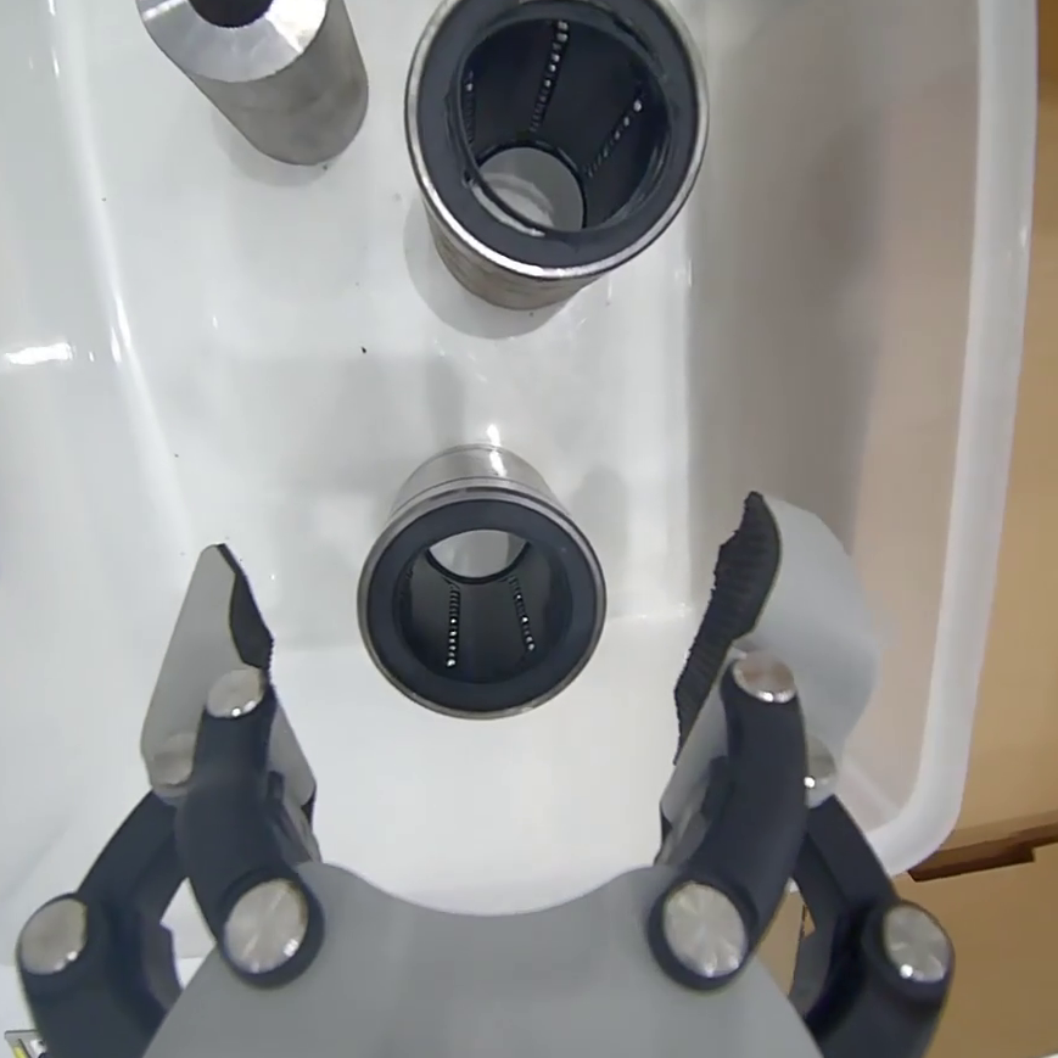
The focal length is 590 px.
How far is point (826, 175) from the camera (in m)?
0.11
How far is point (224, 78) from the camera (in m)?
0.11
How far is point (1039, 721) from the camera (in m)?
0.22
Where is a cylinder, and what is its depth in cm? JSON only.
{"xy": [557, 80], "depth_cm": 11.5}
